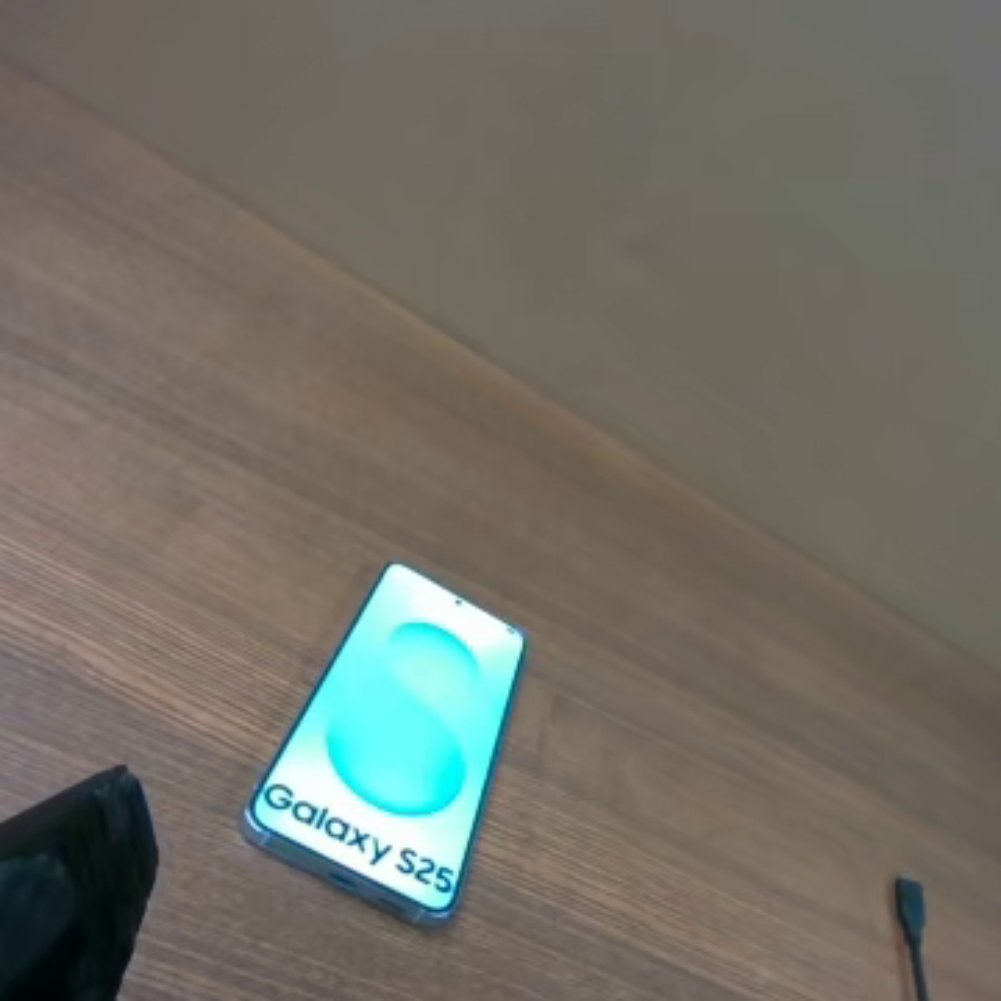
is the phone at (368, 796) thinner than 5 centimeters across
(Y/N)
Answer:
N.
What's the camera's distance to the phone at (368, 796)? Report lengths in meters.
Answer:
Roughly 0.281 meters.
